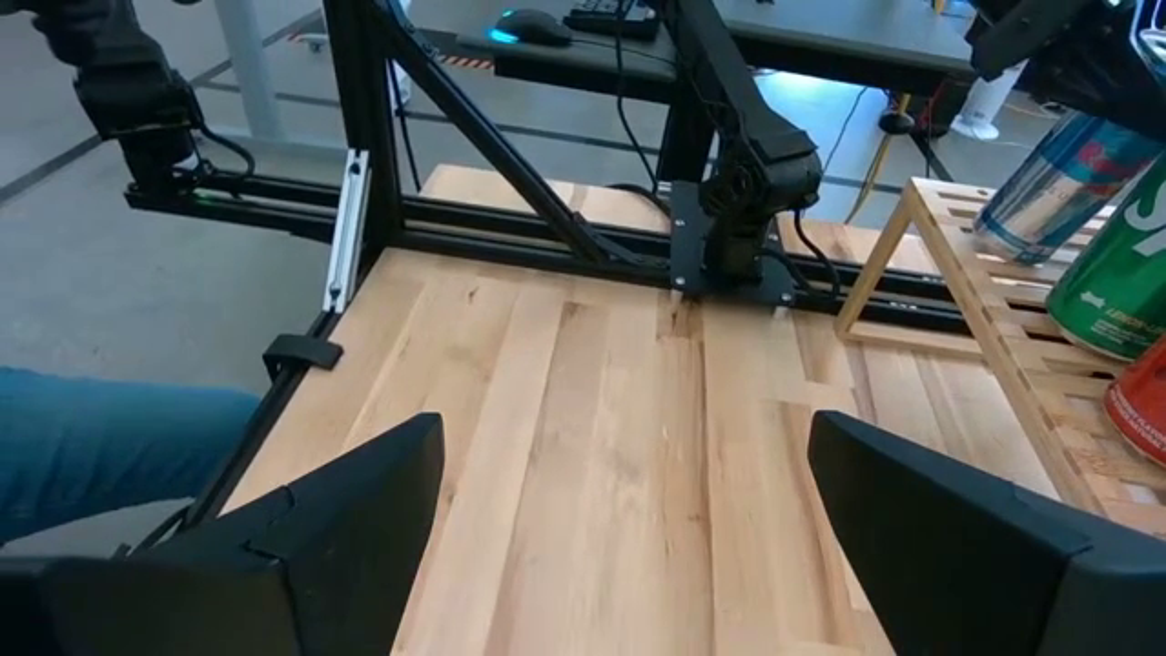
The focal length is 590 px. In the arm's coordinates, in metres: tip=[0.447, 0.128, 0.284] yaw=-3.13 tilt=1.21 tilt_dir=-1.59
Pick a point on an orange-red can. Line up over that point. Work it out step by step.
Orange-red can: at (1135, 394)
Going straight down, the gripper lands: below the image
Gap right in the image ≈ 0.267 m
Gap up in the image ≈ 0.122 m
Image right, in the arm's axes = (cos(yaw), sin(yaw)) = (cos(-3.13), sin(-3.13)) = (-1.000, -0.012)
Image up, in the arm's axes = (-sin(yaw), cos(yaw)) = (0.012, -1.000)
Move = gap right · image right + gap up · image up = 0.267 · (-1.000, -0.012) + 0.122 · (0.012, -1.000) = (-0.266, -0.125) m
Target = tip + move = (0.447, 0.128) + (-0.266, -0.125) = (0.181, 0.003) m
Length of the move = √((-0.266)² + (-0.125)²) = 0.294 m
Already lined up (within 0.02 m)? 0.294 ≥ 0.02, so no
